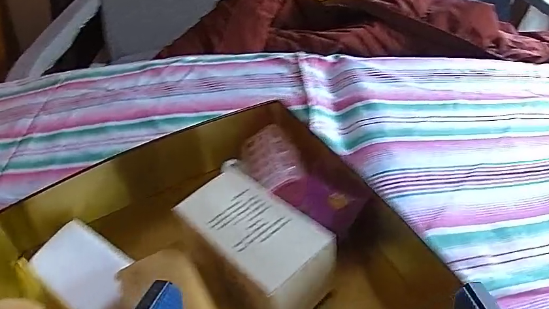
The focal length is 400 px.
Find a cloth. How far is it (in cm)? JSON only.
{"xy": [372, 20], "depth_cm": 60.9}
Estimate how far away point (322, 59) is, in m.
0.51
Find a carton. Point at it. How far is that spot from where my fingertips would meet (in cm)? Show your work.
Where the fingertips would meet: at (315, 278), depth ≈ 13.1 cm
Carton: at (260, 240), depth ≈ 23.1 cm
Forward = object depth - fingertip depth = 23.1 - 13.1 = 10.0 cm
Right of the fingertips ≈ -3.2 cm
Down from the fingertips ≈ 0.4 cm
Distance = √(forward² + right² + down²) = √(10.0² + (-3.2)² + 0.4²) = 10.5 cm
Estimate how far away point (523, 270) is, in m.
0.28
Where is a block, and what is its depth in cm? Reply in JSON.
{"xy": [78, 266], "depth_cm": 25.3}
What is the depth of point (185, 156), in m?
0.33
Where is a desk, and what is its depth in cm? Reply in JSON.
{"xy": [483, 135], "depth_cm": 40.4}
